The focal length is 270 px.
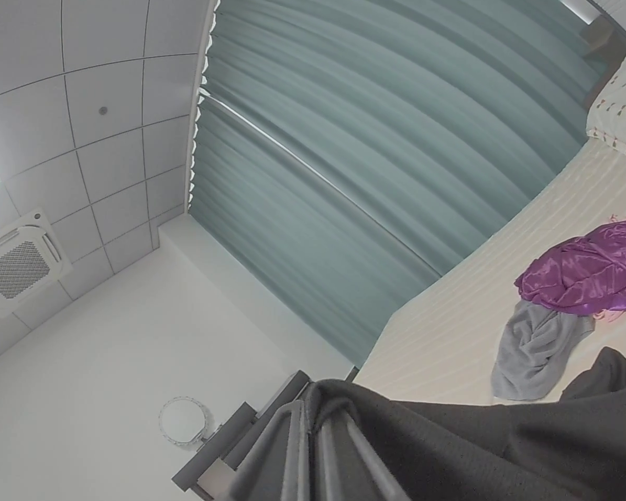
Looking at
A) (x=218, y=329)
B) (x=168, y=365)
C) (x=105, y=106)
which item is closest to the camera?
(x=105, y=106)

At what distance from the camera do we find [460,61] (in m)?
1.147

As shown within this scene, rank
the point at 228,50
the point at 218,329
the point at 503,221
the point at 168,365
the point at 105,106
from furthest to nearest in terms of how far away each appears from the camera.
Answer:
1. the point at 218,329
2. the point at 168,365
3. the point at 228,50
4. the point at 105,106
5. the point at 503,221

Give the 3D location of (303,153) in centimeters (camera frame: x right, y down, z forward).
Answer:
(-6.7, -72.1, 197.6)

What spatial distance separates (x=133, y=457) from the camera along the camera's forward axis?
188.3cm

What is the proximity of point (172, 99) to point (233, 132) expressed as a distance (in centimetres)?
64.3

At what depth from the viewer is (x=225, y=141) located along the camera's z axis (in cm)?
236.2

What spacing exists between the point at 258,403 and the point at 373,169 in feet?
8.326

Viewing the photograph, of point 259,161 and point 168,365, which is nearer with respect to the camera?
point 259,161

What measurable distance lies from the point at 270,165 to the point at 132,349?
239.9 centimetres

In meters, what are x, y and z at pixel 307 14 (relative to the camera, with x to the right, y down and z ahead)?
(-0.025, -1.497, 1.410)

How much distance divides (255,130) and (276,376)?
2.513 metres

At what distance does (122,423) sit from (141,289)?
1.536 metres

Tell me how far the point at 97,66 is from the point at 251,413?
3084mm

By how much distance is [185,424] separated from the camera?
88.78 inches

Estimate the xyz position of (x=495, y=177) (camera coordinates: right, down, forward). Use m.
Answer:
(1.021, -0.418, 1.339)

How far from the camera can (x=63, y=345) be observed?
2190 mm

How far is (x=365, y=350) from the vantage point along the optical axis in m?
2.717

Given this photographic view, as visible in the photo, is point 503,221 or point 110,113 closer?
point 503,221

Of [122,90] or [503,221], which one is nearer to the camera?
[503,221]

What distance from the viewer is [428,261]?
183.6cm

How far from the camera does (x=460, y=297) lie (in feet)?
3.414

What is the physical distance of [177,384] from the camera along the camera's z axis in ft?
8.056
